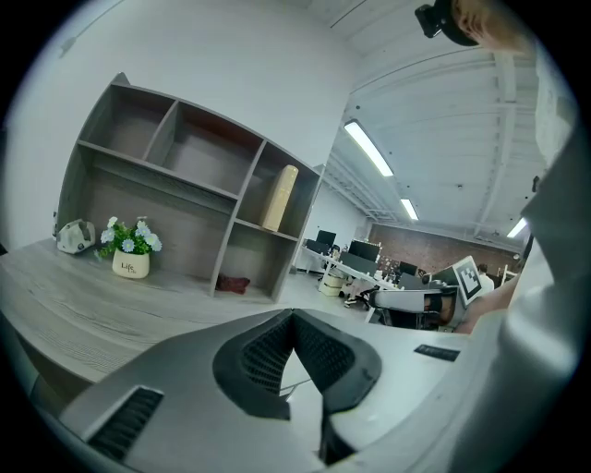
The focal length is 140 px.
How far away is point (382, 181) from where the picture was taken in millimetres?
3027

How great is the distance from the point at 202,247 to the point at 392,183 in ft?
12.640

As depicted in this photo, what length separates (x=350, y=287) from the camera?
325.9 centimetres

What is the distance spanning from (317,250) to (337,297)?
131.2 centimetres

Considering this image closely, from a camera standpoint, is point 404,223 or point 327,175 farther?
point 404,223

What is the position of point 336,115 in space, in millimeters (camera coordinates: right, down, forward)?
(247, -750, 687)

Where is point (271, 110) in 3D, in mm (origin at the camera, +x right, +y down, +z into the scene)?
(-112, -571, 503)

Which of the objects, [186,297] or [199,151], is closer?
[186,297]

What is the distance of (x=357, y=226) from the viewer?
5.192 meters

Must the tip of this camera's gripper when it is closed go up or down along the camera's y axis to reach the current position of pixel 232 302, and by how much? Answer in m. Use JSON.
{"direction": "down", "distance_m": 0.180}

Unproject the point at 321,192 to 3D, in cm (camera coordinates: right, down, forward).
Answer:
(74.5, -128.7, 399.8)

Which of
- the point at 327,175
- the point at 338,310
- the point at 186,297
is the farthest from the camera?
the point at 327,175

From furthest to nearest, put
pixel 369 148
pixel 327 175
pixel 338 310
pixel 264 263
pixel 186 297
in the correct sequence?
pixel 327 175
pixel 338 310
pixel 369 148
pixel 264 263
pixel 186 297

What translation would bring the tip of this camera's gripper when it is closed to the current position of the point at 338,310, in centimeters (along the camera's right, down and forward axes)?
(81.8, 143.4, 240.0)

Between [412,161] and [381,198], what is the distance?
202.5 cm

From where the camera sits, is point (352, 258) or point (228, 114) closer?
point (228, 114)

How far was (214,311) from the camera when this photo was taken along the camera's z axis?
0.353 metres

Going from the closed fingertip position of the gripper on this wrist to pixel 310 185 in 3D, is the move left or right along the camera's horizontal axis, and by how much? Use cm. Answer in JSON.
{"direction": "right", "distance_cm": 5.3}

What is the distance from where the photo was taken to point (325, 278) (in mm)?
3189

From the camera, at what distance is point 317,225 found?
13.568 feet

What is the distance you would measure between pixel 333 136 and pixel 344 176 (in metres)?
3.137

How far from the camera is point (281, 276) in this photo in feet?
1.883

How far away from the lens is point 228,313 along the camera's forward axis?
373 mm

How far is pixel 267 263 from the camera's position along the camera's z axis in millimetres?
645

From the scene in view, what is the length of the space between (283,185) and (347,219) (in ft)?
15.675

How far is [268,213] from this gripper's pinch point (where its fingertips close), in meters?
0.376

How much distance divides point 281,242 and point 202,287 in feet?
1.241
